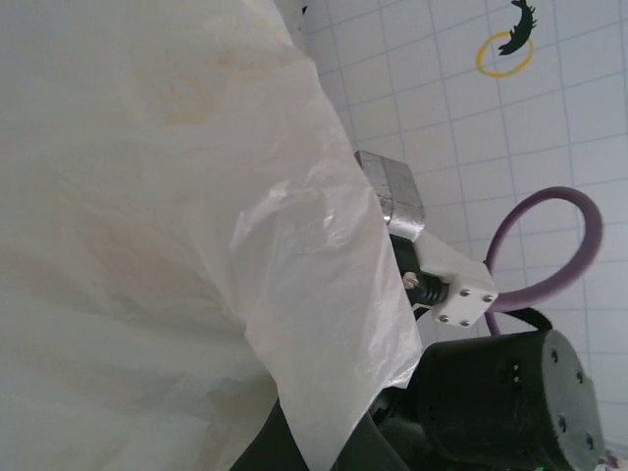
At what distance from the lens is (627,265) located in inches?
23.24

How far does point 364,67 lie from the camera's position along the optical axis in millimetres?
681

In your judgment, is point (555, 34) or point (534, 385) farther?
point (555, 34)

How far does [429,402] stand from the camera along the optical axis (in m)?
0.176

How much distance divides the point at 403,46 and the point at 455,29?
0.276 feet

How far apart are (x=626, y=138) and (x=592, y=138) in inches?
1.63

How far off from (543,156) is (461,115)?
0.468 feet

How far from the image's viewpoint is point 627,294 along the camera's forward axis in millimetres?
600

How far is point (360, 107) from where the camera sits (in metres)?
0.699

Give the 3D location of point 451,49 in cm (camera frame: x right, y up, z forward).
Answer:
(22.6, 30.5, 61.9)

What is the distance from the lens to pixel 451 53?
2.035ft

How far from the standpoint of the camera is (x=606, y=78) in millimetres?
546

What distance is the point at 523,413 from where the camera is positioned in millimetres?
149

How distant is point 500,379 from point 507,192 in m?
0.553

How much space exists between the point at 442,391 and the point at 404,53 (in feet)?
2.026

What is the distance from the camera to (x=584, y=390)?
0.571 feet

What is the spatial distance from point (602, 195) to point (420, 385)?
57.5 cm

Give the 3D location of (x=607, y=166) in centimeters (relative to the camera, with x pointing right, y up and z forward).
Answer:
(44.3, 10.6, 57.0)

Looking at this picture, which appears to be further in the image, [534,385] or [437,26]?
[437,26]

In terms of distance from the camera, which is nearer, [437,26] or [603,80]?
[603,80]

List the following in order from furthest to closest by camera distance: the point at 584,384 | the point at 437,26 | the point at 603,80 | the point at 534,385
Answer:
the point at 437,26 > the point at 603,80 > the point at 584,384 > the point at 534,385

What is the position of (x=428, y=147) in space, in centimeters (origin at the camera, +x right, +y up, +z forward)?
(20.2, 15.6, 67.0)

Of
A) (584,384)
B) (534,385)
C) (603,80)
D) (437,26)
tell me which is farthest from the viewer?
(437,26)
